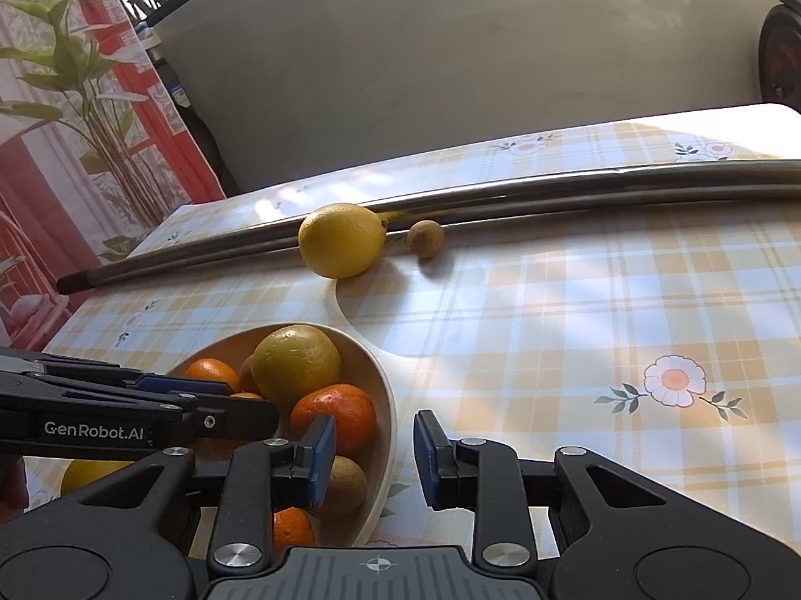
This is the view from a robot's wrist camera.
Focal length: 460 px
If the image were spun half a turn in its own plane, would the small brown fruit @ column 426, row 237 lie to the left or right of the green-yellow fruit @ column 296, row 368?
Answer: Left
Looking at this photo, which side of the small brown fruit @ column 426, row 237 holds the green-yellow fruit @ column 296, row 368, left or right?
Answer: Left
